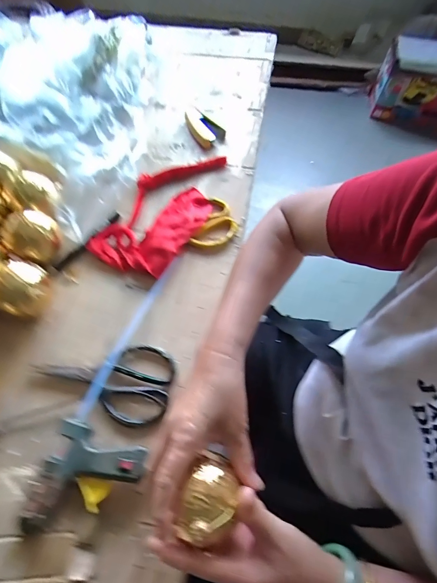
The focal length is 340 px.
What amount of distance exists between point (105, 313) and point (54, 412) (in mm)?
144

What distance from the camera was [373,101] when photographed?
5.506ft

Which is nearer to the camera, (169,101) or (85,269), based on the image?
(85,269)

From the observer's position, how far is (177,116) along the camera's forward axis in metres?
0.697

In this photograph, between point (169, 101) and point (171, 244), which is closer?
point (171, 244)

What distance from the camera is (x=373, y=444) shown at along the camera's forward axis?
32.5cm

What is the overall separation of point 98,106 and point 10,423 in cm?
56.4

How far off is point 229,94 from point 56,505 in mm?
779

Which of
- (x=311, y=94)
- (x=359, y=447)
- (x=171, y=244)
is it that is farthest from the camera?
(x=311, y=94)

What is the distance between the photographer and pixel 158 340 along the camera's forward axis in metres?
0.461

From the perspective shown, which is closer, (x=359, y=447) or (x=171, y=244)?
(x=359, y=447)

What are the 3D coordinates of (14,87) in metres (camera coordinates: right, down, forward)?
(-0.371, -0.371, 0.611)

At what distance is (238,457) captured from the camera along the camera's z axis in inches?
12.01

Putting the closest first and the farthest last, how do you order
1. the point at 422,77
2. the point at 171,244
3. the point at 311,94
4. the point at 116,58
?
the point at 171,244 → the point at 116,58 → the point at 422,77 → the point at 311,94

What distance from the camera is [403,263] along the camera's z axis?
26.7 cm

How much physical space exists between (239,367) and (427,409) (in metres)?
0.159

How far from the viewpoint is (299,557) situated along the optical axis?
27.8 cm

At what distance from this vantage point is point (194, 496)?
278mm

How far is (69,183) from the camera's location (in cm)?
55.7

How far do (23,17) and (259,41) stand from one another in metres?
0.618

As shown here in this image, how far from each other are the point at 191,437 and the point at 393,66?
6.235 ft

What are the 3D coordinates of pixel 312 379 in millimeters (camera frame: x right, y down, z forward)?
(125, 118, 448)

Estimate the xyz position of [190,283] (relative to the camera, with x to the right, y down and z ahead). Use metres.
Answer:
(-0.042, -0.012, 0.502)
